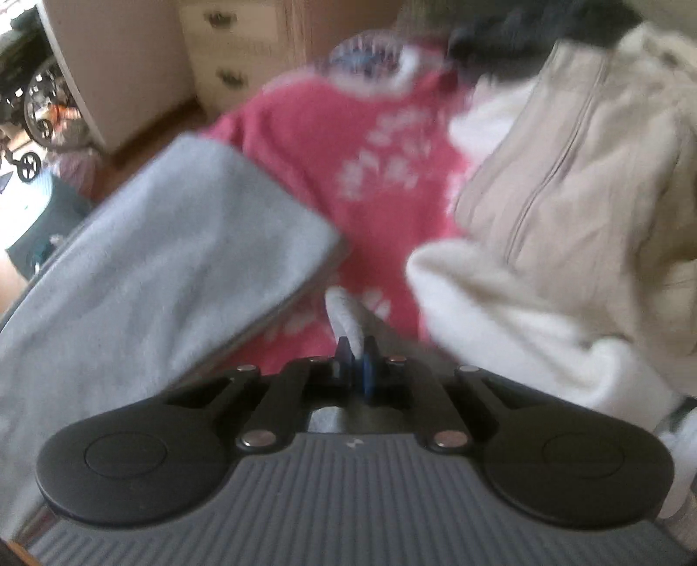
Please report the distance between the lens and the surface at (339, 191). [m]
0.204 metres
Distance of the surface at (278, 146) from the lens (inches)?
8.8 inches
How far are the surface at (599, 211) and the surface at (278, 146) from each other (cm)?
20.9 centimetres
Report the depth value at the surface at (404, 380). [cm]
8.6 centimetres
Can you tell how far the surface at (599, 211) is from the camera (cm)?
10.6 centimetres
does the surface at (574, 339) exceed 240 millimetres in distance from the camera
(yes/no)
no
